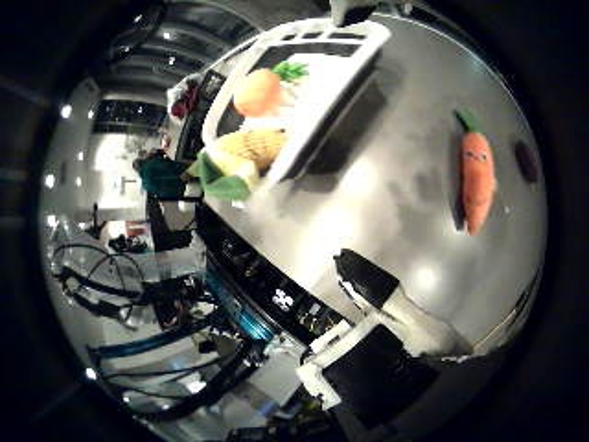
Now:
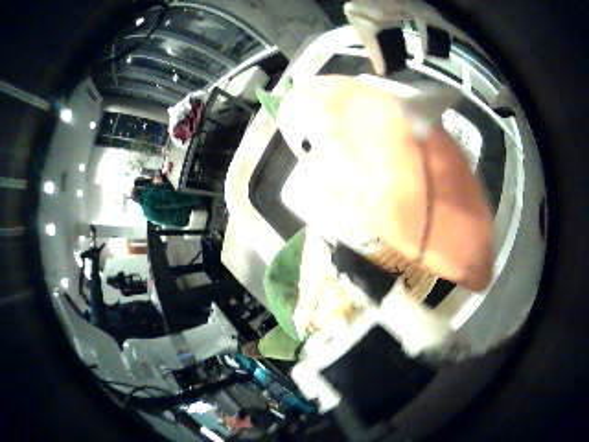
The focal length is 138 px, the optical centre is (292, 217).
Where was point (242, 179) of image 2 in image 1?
[213, 124]
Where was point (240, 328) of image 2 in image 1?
[210, 245]
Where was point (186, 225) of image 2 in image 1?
[182, 193]
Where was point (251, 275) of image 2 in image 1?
[221, 201]
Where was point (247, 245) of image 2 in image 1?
hidden
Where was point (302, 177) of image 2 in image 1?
[250, 122]
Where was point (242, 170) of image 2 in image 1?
[213, 118]
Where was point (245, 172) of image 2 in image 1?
[215, 120]
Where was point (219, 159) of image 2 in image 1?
hidden
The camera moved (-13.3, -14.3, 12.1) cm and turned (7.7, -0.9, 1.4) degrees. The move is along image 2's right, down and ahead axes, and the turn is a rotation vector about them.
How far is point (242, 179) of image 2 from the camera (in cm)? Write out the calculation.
Same point in image 1: (213, 124)
Lens distortion: too large to triangulate
Depth: about 20.3 cm
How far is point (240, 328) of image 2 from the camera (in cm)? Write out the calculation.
Same point in image 1: (210, 245)
Lens distortion: too large to triangulate
Depth: about 30.1 cm
